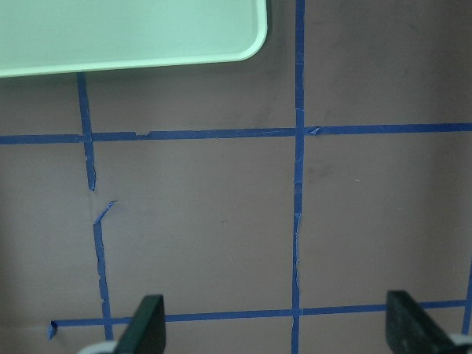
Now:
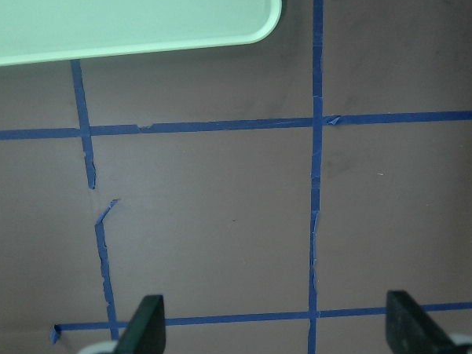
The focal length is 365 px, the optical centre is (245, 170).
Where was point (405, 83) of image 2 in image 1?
[378, 98]
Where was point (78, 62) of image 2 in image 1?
[82, 74]
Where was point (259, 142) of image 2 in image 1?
[246, 149]
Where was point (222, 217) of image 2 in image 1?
[212, 218]
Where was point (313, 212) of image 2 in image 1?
[296, 214]
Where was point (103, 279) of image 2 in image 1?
[99, 277]
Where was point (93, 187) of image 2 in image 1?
[92, 189]
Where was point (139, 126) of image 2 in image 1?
[137, 133]
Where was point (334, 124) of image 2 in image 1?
[314, 134]
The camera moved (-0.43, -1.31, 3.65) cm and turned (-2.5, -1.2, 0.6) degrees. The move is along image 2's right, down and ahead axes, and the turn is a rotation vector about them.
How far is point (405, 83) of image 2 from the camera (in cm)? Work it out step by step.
Same point in image 1: (378, 98)
Lens distortion: small
With the camera's turn undone = (378, 98) rotated by (2.5, 1.2, -0.6) degrees = (387, 79)
Shift in x = 387 - 405 = -18 px
Pixels from centre = 387 - 245 = 142 px
Depth = (focal length * move right - pixels from centre * move ahead) / shift = (365 * (-0.43) - 142 * 3.65) / (-18) = (-156.95 - 518.3) / (-18) = -675.25 / (-18) = 37.5 cm
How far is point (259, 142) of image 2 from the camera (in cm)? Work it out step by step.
Same point in image 1: (246, 149)
Lens distortion: small
With the camera's turn undone = (246, 149) rotated by (2.5, 1.2, -0.6) degrees = (253, 133)
Shift in y = 133 - 142 = -9 px, too small to triangulate
Depth ~ 38.7 cm
